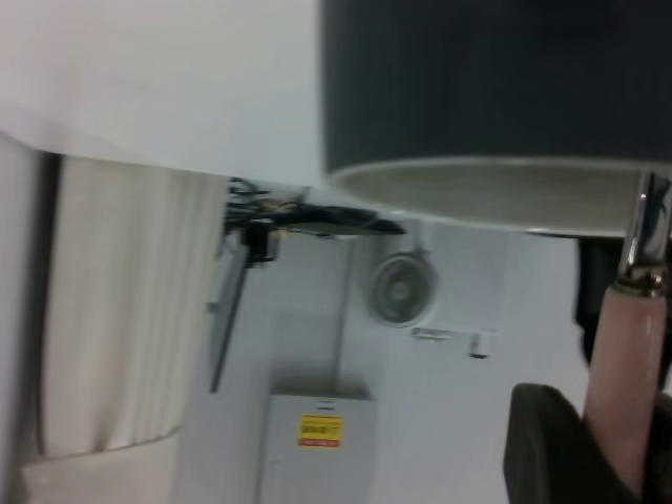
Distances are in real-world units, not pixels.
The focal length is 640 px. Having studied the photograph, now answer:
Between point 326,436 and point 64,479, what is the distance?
95.15 inches

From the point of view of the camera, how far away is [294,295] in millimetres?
3058

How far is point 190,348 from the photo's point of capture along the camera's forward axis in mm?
774

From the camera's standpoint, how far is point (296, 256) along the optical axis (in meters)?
3.05

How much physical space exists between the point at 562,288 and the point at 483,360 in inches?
20.31

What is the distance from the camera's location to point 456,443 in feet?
10.16

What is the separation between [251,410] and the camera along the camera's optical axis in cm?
303.6

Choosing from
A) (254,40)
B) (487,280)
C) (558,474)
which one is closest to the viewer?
(558,474)

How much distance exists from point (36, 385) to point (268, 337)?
2332mm

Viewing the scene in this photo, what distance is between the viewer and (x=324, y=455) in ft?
9.96

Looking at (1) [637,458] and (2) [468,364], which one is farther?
(2) [468,364]

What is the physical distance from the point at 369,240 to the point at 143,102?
105.02 inches

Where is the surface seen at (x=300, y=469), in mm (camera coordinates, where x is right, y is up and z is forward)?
(-140, -1001, 3024)

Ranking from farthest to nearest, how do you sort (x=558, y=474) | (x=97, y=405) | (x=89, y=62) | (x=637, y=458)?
1. (x=97, y=405)
2. (x=89, y=62)
3. (x=637, y=458)
4. (x=558, y=474)

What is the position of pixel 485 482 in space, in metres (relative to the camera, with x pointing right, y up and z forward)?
(0.747, -1.085, 3.104)

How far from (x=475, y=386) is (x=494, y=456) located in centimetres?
34.5

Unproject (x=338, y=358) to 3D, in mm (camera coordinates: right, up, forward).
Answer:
(39, -487, 3075)

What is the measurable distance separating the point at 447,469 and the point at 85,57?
120.20 inches

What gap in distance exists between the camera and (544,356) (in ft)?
10.21

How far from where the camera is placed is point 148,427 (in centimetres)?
74.8

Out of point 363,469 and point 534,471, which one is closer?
point 534,471

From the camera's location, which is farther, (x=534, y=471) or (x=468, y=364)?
(x=468, y=364)

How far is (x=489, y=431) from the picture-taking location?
10.196ft
